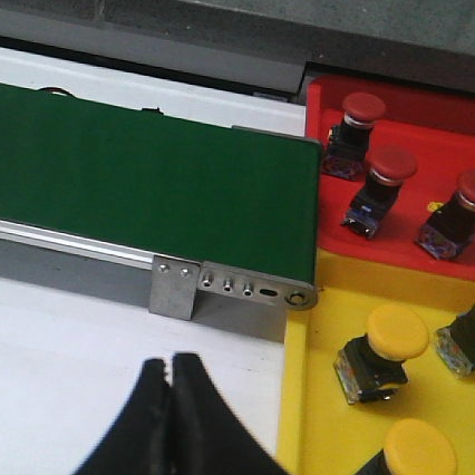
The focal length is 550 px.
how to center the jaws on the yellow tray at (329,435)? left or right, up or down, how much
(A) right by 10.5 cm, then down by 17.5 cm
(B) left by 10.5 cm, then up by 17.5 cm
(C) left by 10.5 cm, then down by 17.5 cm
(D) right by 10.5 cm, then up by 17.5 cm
A
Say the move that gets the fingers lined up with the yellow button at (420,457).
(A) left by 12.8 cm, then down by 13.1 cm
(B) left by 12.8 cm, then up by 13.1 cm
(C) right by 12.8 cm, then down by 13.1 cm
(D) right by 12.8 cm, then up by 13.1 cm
C
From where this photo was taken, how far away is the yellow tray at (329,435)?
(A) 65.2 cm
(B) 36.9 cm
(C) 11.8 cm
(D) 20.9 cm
B
